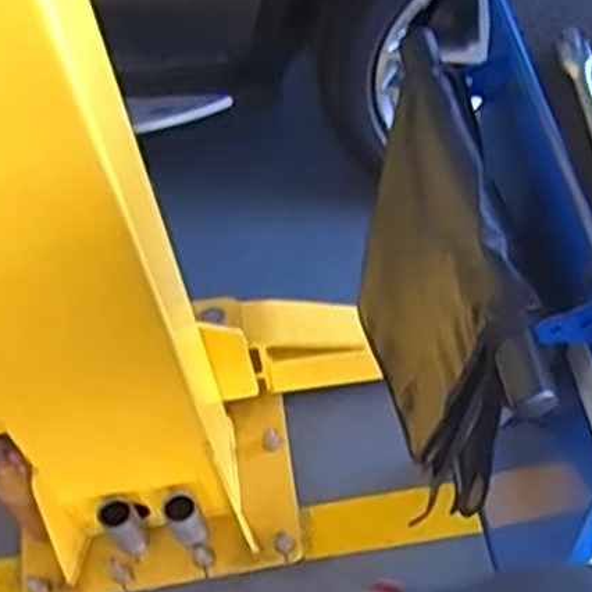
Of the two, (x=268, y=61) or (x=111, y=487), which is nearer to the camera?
(x=111, y=487)

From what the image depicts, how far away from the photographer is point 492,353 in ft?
2.39

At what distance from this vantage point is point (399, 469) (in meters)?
1.61

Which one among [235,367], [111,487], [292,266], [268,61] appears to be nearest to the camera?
[111,487]

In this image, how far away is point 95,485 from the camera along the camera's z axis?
1491 millimetres

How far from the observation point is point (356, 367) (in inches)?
66.65

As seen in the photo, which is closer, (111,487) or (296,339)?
(111,487)

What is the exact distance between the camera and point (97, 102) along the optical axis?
166.9cm

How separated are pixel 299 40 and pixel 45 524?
0.98 m

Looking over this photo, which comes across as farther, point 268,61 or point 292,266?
point 292,266

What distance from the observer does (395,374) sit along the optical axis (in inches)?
45.05

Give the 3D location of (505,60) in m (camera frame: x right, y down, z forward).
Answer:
(0.205, -0.227, 0.911)

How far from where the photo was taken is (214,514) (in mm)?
1586

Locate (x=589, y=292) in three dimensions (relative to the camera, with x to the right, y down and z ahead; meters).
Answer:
(0.234, -0.004, 0.714)

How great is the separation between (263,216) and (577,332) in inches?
53.30

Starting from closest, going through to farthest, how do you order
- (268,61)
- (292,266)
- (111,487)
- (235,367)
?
(111,487) → (235,367) → (268,61) → (292,266)

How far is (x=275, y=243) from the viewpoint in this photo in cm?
208.8

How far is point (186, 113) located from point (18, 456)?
2.505 feet

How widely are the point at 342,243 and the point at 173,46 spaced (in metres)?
0.56

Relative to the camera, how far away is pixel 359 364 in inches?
66.42

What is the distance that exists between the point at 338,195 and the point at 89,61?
60.4cm

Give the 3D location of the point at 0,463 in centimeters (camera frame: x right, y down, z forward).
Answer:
(-45.3, 26.3, 146.0)

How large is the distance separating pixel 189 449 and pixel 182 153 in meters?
0.69
